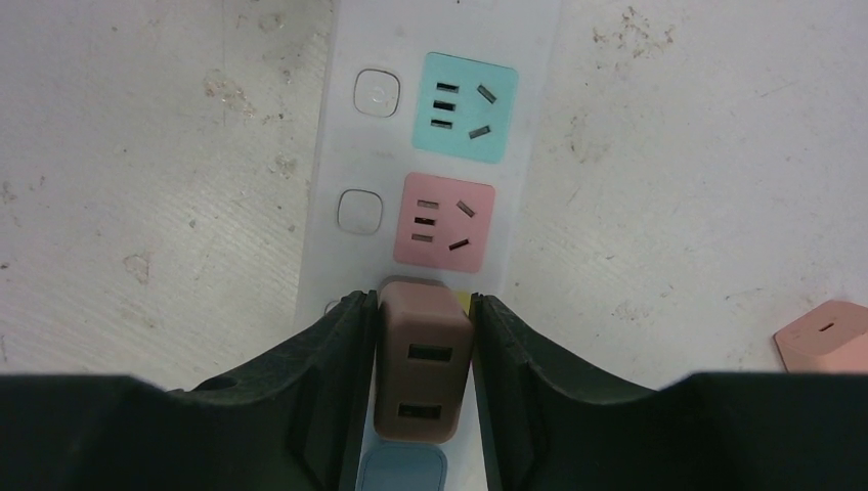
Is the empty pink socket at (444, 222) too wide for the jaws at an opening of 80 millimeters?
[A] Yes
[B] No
B
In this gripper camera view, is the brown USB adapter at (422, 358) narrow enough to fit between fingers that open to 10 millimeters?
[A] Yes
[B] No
B
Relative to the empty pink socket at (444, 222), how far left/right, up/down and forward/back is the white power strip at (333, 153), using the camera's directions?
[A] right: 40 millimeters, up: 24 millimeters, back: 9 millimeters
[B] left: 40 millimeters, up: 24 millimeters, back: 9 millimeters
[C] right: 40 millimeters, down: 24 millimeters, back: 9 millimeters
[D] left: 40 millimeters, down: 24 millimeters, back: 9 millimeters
B
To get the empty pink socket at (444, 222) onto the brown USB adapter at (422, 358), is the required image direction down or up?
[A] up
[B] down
B
